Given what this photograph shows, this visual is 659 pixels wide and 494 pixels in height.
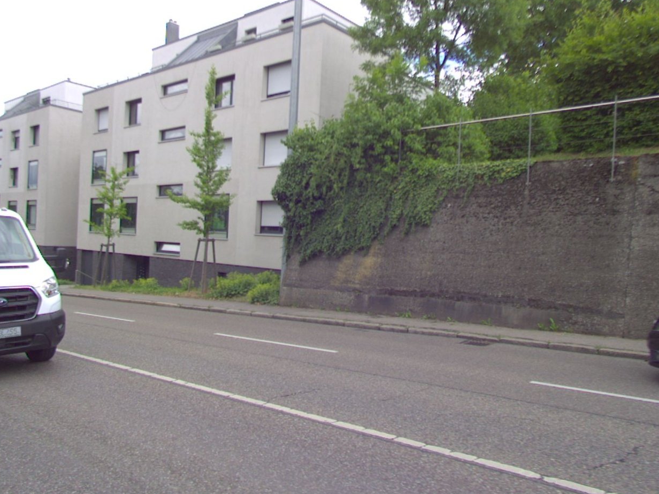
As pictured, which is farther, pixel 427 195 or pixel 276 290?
pixel 276 290

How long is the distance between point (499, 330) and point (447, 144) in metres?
4.75

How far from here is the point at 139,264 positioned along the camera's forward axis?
30.0 metres

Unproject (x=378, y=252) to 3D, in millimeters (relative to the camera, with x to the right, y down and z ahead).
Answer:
(1252, 129, 13574)

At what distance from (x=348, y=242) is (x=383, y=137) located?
9.41ft

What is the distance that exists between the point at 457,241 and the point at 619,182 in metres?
3.40

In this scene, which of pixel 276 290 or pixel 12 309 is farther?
pixel 276 290

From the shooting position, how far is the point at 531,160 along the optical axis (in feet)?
46.5

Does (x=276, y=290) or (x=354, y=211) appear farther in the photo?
(x=276, y=290)

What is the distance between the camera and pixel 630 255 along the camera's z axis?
10044 millimetres

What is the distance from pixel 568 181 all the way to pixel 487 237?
6.41 feet

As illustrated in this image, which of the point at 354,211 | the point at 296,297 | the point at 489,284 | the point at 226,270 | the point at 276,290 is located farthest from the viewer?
the point at 226,270

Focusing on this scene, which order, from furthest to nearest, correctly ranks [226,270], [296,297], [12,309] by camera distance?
[226,270] → [296,297] → [12,309]

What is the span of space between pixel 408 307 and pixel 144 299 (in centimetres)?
1032

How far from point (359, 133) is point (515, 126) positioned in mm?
5221

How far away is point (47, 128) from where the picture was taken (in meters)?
36.3

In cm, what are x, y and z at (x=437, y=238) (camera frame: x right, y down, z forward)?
(254, -20, 1259)

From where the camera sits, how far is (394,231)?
13381 mm

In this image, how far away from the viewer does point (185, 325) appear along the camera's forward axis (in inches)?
472

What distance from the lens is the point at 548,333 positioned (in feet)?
34.4

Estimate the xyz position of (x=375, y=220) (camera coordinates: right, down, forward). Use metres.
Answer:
(1.17, -0.66, 13.55)

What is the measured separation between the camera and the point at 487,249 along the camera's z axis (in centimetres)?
1177

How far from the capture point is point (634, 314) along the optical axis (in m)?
9.82
